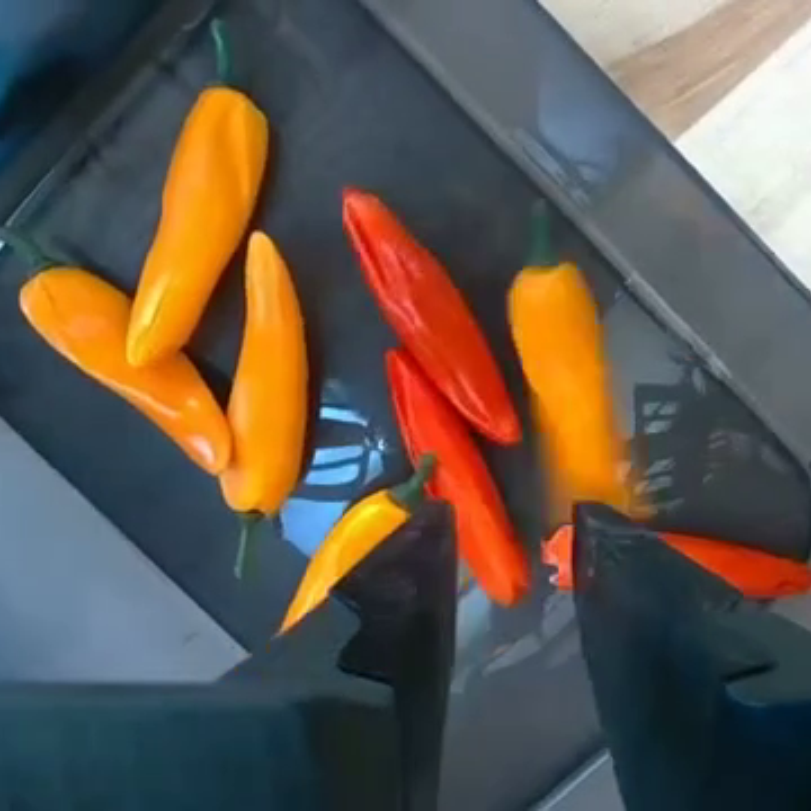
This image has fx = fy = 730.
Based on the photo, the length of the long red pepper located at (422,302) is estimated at 61 millimetres.
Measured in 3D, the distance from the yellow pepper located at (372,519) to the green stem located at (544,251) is 66 millimetres.
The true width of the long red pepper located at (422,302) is 15 millimetres.
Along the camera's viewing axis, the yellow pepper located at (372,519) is 151 millimetres out.
